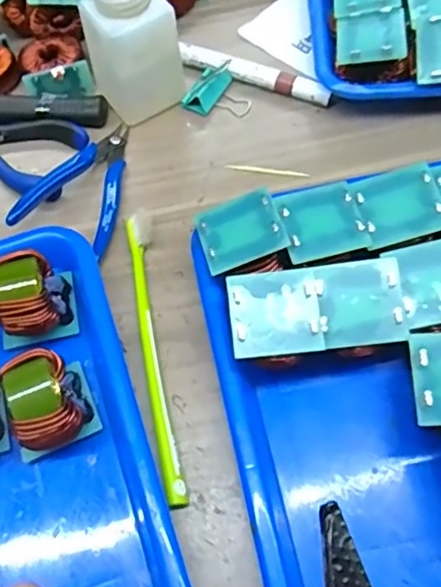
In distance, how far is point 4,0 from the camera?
1.503 ft

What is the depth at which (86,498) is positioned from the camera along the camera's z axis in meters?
0.312

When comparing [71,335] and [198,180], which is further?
[198,180]

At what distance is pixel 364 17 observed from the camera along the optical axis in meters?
0.419

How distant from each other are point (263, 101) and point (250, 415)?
0.837ft

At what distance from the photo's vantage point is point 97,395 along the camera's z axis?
0.336 m

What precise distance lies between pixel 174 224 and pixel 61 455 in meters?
0.168

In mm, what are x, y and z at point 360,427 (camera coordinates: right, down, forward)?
(77, 74, 325)

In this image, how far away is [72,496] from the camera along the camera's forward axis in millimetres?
313

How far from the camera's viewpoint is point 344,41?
0.411m

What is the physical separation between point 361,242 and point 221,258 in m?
0.080

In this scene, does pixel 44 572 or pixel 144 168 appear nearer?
pixel 44 572

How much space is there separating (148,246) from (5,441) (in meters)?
0.151

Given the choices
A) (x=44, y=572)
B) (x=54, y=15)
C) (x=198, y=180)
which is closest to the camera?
(x=44, y=572)

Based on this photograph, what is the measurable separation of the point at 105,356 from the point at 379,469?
0.168m

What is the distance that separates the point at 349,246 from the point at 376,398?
0.087 meters

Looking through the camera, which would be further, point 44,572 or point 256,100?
point 256,100

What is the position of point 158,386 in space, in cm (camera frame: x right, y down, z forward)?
(-3.6, 5.4, 33.8)

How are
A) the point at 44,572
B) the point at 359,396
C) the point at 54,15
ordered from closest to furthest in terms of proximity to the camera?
the point at 44,572 < the point at 359,396 < the point at 54,15

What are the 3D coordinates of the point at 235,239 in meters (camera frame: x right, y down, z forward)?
(0.009, -0.031, 0.334)

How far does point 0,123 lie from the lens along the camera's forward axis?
441mm

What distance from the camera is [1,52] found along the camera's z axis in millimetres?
467

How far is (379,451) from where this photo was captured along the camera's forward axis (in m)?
0.319
